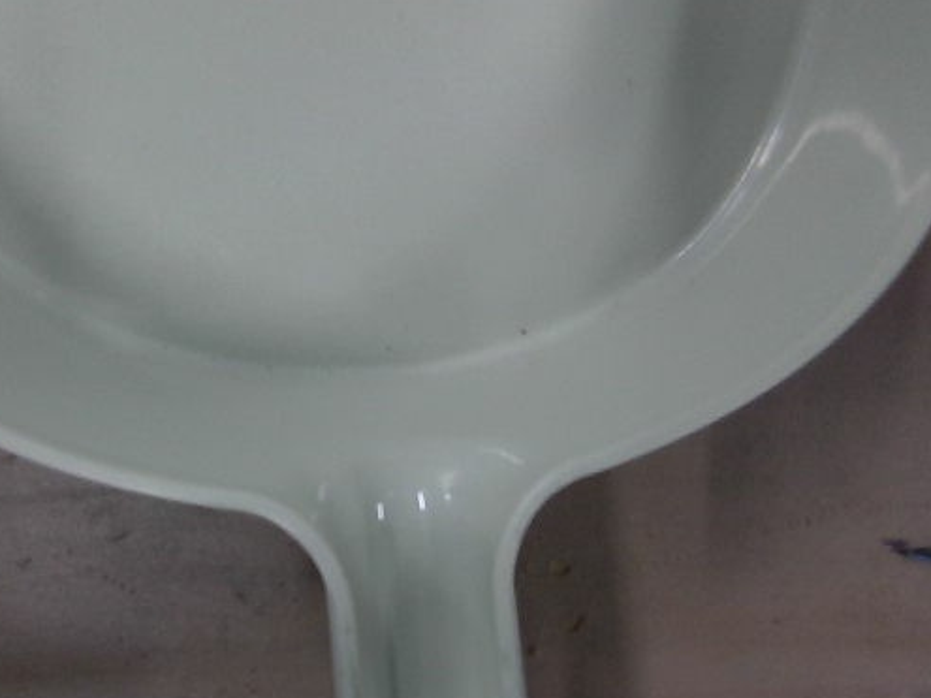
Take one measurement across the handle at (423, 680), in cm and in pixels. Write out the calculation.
Physical size ≈ 2.9 cm
Opposite edges: (337, 687), (519, 673)
Size in pixels = sqrt((519 - 337)^2 + (687 - 673)^2) = 183 px
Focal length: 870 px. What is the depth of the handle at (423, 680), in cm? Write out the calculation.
Distance from the camera = focal length * physical size / size in pixels = 870 * 2.9 / 183 = 13.8 cm
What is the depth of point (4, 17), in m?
0.180
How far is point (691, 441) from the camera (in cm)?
20.7
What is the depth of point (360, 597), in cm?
13.2
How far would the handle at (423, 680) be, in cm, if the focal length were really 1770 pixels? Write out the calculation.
Distance from the camera = focal length * physical size / size in pixels = 1770 * 2.9 / 183 = 28.0 cm
